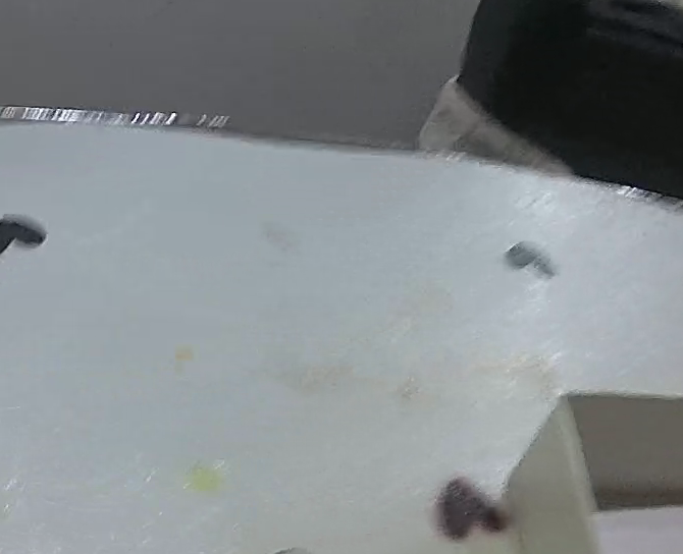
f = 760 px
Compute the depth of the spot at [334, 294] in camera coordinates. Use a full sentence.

Measured from the camera, the spot at [334, 294] is 33.3 cm away.

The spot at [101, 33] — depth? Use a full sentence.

The spot at [101, 33] lies at roughly 94.5 cm from the camera.

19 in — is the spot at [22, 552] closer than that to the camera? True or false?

True

